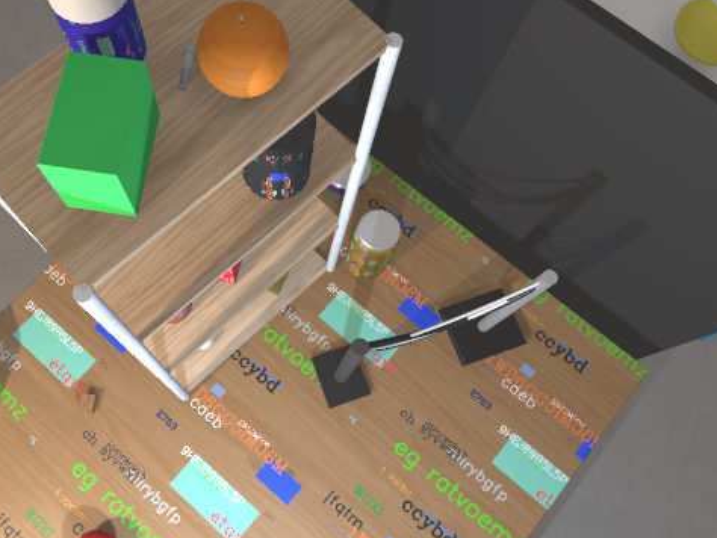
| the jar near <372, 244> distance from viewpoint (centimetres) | 100 |
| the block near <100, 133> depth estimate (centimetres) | 43 |
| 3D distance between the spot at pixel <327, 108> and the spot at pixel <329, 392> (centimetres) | 57 |
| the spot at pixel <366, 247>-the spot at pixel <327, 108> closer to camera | spot at pixel <366, 247> |
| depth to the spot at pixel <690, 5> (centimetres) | 147 |
